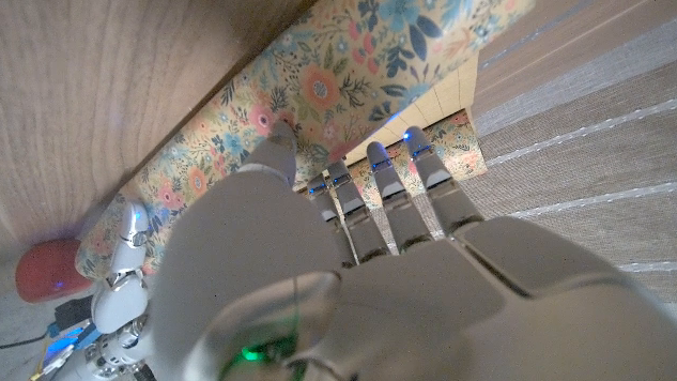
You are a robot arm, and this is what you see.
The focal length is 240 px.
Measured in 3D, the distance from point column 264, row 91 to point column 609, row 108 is 556mm.
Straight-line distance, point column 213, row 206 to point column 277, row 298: 30mm.
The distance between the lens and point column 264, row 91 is 120mm.
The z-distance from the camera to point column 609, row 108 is 398mm.
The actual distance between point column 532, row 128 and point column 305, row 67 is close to 520mm.
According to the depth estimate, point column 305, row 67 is 111mm from the camera.
